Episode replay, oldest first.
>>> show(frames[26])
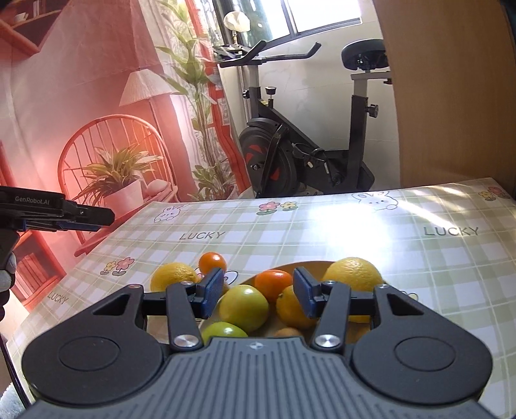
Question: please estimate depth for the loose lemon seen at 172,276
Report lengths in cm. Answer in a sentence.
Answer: The camera is 25.6 centimetres from the loose lemon seen at 172,276.

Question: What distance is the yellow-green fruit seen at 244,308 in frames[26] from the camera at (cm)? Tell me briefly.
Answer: Maybe 20.4 centimetres.

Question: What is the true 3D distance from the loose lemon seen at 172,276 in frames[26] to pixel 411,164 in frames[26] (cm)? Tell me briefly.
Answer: About 53.9 centimetres apart.

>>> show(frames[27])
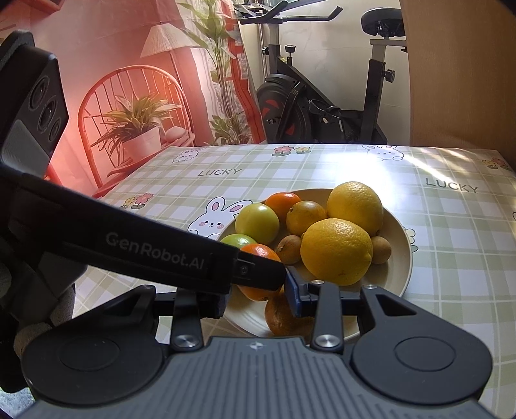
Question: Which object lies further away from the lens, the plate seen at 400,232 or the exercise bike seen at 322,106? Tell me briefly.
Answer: The exercise bike, by depth.

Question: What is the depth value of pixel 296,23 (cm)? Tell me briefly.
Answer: Depth: 107.8 centimetres.

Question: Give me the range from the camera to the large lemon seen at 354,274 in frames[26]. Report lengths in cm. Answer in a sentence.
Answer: The camera is 18.4 centimetres from the large lemon seen at 354,274 in frames[26].

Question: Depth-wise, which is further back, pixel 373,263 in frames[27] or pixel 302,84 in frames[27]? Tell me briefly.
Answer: Pixel 302,84 in frames[27], by depth.

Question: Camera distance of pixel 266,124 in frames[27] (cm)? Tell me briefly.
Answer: Somewhere near 136.0 centimetres.

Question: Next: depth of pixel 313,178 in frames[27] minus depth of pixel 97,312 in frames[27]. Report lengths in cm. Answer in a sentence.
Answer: I'd say 30.1 centimetres.

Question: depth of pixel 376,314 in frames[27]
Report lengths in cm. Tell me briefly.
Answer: Looks like 6.4 centimetres.

